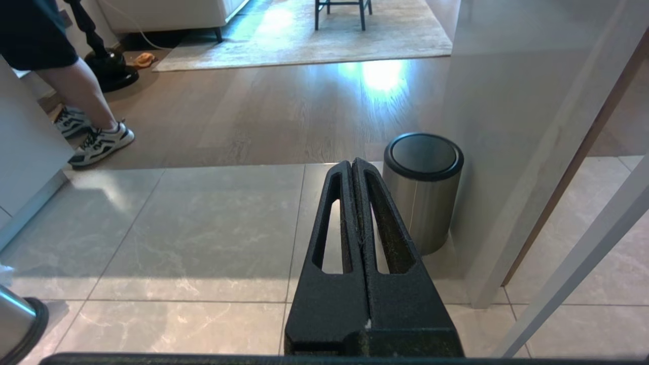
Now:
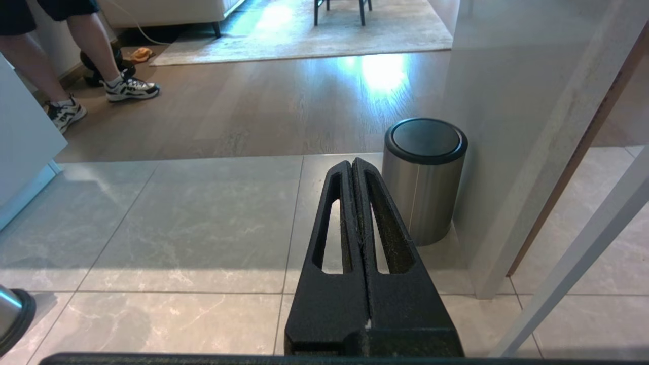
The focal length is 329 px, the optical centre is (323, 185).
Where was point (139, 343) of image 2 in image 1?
[148, 351]
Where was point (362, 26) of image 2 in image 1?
[362, 31]
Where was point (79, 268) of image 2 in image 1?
[89, 277]
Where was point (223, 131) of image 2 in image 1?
[226, 139]
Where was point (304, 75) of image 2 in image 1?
[305, 82]
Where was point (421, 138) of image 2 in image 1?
[419, 155]
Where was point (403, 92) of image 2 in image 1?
[403, 99]
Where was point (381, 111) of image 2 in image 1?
[381, 120]
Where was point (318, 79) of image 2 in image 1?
[319, 86]
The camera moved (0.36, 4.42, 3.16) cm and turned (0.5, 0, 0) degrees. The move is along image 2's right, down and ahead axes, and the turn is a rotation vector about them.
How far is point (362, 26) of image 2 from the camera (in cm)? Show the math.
Same point in image 1: (362, 31)
Lens distortion: small
Corrected for the turn = (362, 31) rotated by (-0.5, 0, 0) degrees = (362, 34)
Disparity in y = 34 - 26 = 8 px, too small to triangulate
Depth ≈ 225.5 cm
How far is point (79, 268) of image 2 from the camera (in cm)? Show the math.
Same point in image 1: (89, 277)
Lens distortion: small
Corrected for the turn = (89, 277) rotated by (-0.5, 0, 0) degrees = (88, 280)
Disparity in y = 280 - 268 = 12 px
Pixels from centre = 280 - 185 = 95 px
Depth = (focal length · move down - pixels from centre · move ahead) / disparity = (329 · 4.42 - 95 · 3.16) / 12 = (1454.18 - 300.2) / 12 = 1153.98 / 12 = 96.2 cm
